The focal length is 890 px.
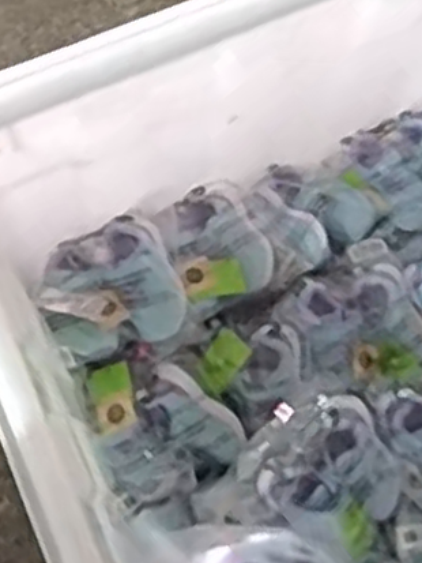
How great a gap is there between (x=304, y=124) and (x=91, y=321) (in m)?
0.385

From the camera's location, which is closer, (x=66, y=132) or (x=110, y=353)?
(x=66, y=132)

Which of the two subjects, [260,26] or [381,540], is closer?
[260,26]

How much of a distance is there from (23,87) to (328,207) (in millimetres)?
507

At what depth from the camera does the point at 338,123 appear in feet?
3.959

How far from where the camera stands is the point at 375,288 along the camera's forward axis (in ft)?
3.730

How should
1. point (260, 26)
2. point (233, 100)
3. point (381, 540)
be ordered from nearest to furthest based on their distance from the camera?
point (260, 26)
point (233, 100)
point (381, 540)

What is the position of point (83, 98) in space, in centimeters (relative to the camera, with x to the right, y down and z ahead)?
(-12.2, -17.6, 83.8)

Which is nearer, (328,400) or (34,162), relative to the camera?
(34,162)

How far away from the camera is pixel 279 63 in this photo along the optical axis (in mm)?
957

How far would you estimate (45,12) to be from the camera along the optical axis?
1522 millimetres

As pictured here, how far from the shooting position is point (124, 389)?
1.072 metres

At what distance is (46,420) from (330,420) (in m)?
0.413

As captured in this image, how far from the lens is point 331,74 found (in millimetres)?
1052

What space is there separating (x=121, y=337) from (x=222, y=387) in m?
0.137

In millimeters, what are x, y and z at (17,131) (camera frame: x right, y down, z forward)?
(-185, -143, 832)

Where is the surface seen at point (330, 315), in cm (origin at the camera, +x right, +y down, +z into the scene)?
(14.9, 4.2, 112.9)

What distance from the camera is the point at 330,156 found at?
1230 mm

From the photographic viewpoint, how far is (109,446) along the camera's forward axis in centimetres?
106.0

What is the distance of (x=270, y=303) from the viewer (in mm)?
1145

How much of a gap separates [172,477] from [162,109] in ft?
1.435

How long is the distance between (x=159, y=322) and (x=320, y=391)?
20.8cm

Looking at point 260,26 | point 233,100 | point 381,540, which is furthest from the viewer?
point 381,540
